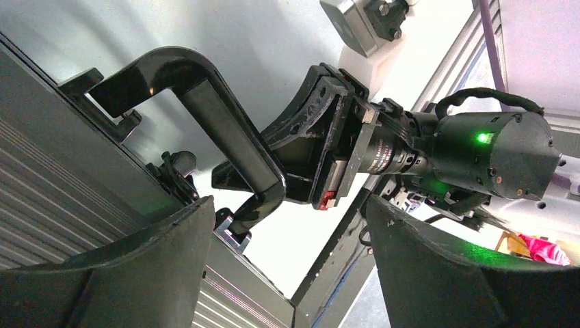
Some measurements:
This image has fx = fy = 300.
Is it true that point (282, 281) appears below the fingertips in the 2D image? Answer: yes
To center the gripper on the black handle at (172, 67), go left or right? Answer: left
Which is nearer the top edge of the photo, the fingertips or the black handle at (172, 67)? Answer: the black handle at (172, 67)
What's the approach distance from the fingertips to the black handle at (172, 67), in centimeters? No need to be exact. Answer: approximately 6 centimeters
